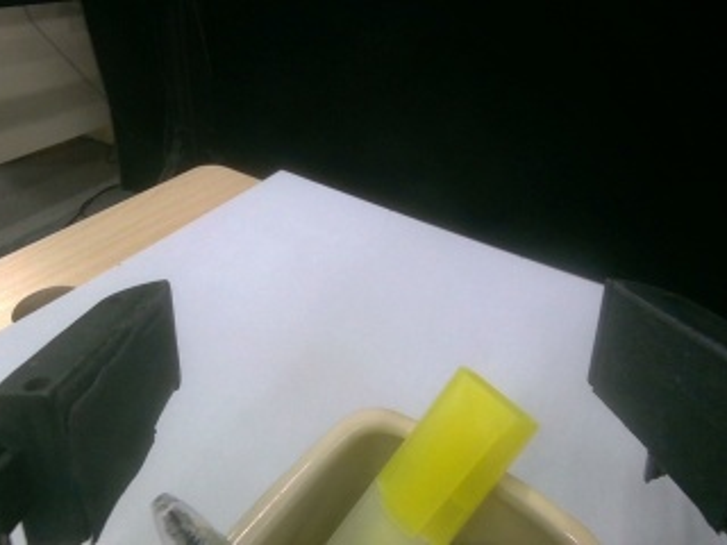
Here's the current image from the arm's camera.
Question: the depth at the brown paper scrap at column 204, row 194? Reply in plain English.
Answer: No brown paper scrap in view, so I can't say.

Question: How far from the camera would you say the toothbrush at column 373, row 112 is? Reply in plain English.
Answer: I don't see the toothbrush anywhere in the frame.

